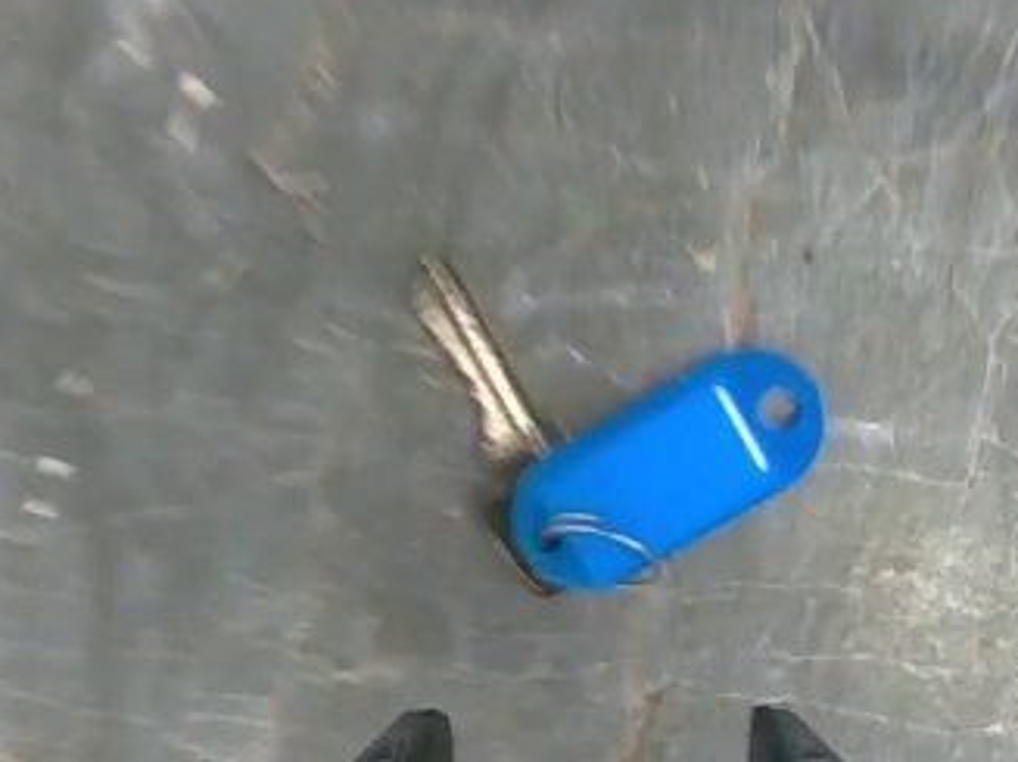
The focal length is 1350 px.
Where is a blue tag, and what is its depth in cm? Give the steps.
Pixel: (705, 446)
Edge pixels: (521, 558), (814, 381)
Apparent size = sqrt((814 - 521)^2 + (558 - 381)^2) = 342 px
Actual size: about 5.0 cm
Distance = focal length * actual size / apparent size = 1350 * 5.0 / 342 = 19.7 cm
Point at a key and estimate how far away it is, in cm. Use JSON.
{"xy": [440, 300], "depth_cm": 19.5}
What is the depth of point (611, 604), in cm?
20.9
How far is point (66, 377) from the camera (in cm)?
20.1
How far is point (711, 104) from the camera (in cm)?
18.5
